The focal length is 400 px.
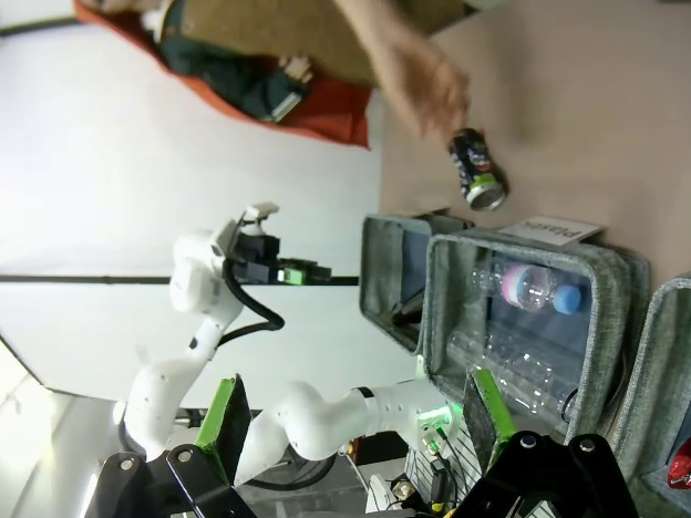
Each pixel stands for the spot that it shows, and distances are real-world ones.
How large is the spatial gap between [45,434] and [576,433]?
9.635 ft

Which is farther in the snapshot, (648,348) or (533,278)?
(533,278)

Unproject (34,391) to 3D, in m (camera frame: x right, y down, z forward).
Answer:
(-2.053, 0.859, 1.996)

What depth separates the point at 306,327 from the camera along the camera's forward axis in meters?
1.510

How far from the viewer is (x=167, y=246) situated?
1.193m

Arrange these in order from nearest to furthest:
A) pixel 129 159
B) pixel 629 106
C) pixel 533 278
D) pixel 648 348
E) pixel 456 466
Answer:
pixel 648 348 → pixel 629 106 → pixel 533 278 → pixel 456 466 → pixel 129 159

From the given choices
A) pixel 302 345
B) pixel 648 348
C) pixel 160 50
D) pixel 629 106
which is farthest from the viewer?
pixel 302 345

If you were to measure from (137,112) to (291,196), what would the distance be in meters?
0.545

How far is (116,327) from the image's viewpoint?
52.52 inches

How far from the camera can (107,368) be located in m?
1.451

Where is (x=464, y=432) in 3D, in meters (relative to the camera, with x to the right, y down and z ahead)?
(0.268, 0.388, 0.823)

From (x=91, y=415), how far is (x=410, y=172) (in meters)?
3.120

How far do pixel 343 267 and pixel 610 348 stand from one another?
3.555 ft

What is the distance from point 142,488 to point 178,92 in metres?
1.175

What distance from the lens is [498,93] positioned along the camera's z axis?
53.9 centimetres

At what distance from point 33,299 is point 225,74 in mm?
1085

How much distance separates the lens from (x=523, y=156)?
50.3 centimetres

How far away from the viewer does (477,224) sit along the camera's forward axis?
608 mm

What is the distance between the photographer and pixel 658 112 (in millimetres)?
294

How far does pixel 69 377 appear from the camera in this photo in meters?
1.469

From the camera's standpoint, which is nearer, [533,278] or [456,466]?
[533,278]

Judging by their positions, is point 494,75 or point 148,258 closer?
point 494,75

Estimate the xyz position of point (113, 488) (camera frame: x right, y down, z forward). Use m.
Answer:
(-0.061, 0.060, 0.082)
